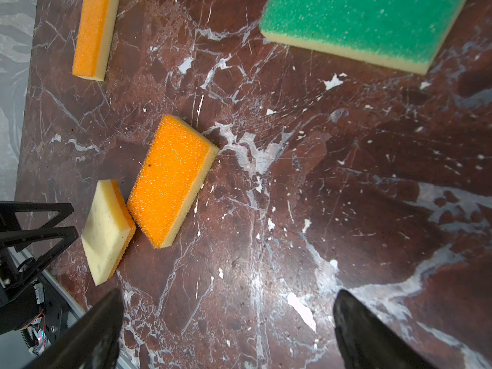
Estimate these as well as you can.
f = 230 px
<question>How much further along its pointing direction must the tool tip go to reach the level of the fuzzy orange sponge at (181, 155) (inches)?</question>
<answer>I'd say 5.5 inches.</answer>
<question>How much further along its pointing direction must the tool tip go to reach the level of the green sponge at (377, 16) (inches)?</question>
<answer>I'd say 3.8 inches.</answer>
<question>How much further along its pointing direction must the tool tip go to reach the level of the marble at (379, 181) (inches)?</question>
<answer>I'd say 2.6 inches.</answer>
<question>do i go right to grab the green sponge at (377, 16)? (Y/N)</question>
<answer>Y</answer>
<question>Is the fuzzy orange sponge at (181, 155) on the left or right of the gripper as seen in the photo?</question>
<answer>Left, that's it.</answer>
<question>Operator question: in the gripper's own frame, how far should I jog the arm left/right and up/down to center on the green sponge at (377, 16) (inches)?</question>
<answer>Shift 3.5 inches to the right and 4.1 inches up.</answer>
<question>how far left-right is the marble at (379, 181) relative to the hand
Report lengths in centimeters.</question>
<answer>Best guess: 9.8 centimeters to the right.</answer>
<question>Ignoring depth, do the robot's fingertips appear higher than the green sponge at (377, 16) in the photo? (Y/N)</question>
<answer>N.</answer>
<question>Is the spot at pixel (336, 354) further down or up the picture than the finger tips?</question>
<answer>In the picture, the spot at pixel (336, 354) appears further down.</answer>
